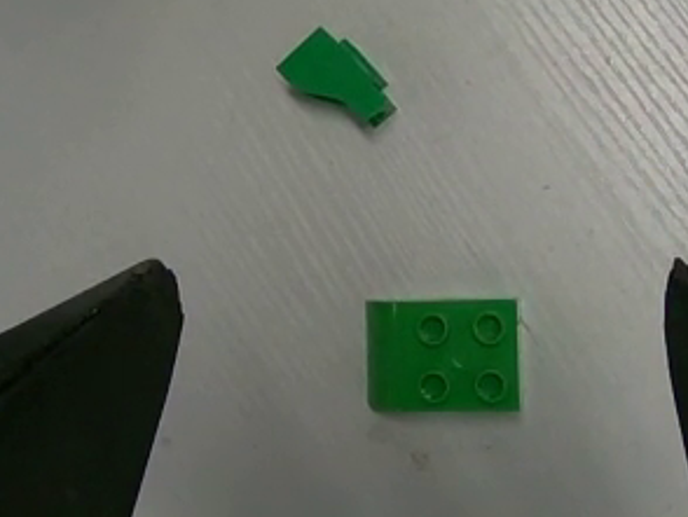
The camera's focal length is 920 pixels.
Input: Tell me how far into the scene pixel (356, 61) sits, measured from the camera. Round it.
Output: Maybe 28 centimeters.
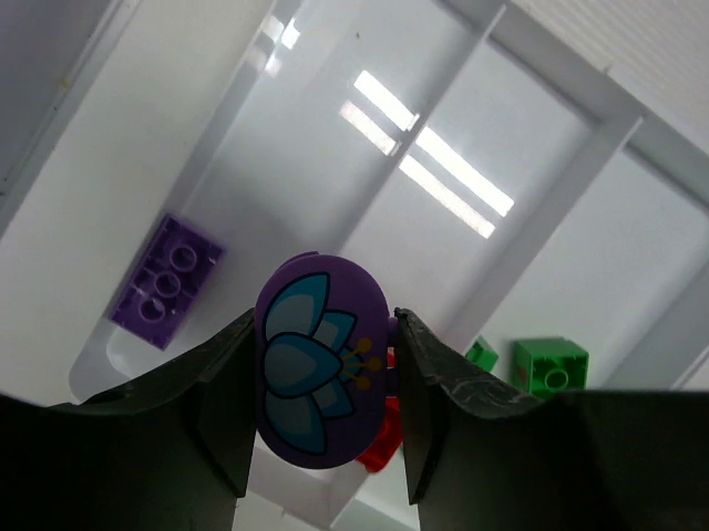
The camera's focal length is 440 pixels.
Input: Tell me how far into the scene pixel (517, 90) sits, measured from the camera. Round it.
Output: Maybe 22 centimeters.
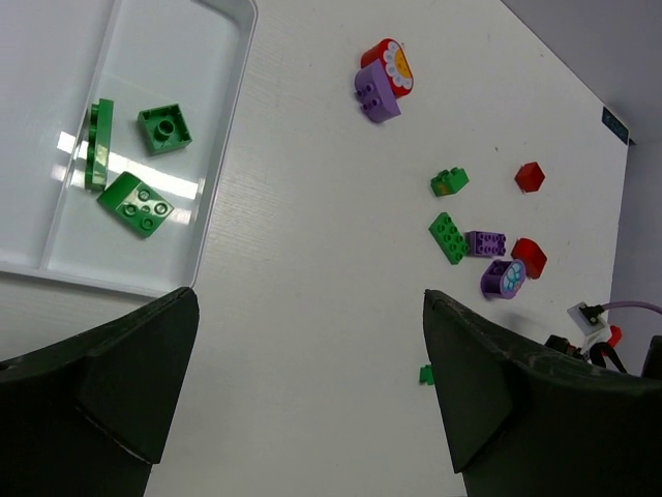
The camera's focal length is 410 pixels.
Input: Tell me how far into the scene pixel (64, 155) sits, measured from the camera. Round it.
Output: Maybe 31 centimeters.
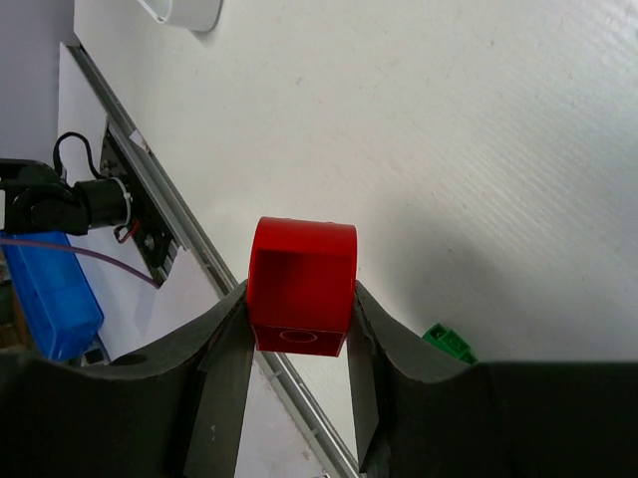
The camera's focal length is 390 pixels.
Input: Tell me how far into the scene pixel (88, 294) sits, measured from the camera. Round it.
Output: Maybe 78 centimeters.
